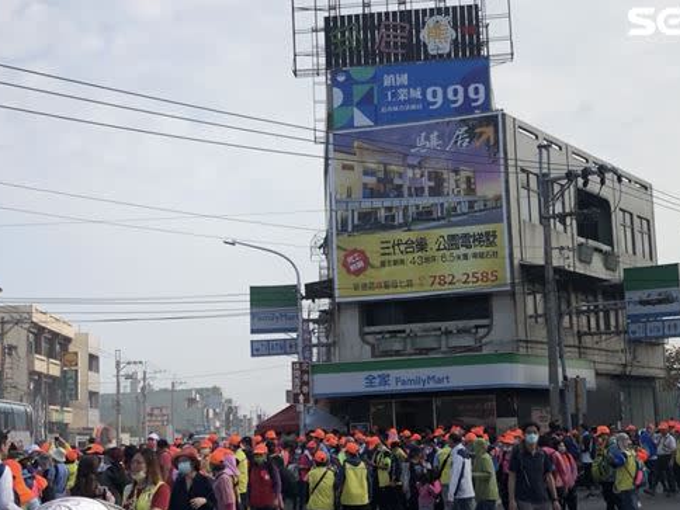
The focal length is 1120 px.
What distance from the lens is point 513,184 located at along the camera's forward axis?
143 feet

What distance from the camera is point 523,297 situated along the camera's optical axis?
4340cm

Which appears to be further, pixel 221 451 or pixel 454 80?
pixel 454 80

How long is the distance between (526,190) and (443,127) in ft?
14.2

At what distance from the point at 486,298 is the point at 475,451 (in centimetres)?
2718

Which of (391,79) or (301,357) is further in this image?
(391,79)

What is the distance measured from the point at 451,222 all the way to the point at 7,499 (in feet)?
113

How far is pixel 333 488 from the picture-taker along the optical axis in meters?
18.0

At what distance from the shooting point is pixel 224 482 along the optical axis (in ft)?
44.3

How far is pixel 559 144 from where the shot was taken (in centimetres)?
4847

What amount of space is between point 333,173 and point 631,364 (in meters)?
18.8

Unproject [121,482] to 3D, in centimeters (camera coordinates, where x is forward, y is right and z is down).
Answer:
(1387, -267, 279)

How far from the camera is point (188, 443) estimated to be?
20182mm

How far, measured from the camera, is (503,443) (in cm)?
2236

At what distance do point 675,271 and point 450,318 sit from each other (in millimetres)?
10070

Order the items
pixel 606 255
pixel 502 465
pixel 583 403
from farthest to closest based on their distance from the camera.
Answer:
pixel 606 255
pixel 583 403
pixel 502 465

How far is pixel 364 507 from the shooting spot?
60.8ft

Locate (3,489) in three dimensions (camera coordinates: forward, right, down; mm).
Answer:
(9839, -2907, 2029)

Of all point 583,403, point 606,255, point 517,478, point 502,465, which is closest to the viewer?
point 517,478

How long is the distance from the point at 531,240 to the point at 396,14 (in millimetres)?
15493

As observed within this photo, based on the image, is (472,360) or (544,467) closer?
(544,467)

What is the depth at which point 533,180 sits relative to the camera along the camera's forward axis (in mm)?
46113

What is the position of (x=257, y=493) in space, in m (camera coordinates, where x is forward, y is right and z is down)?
(16.04, -1.17, 3.40)
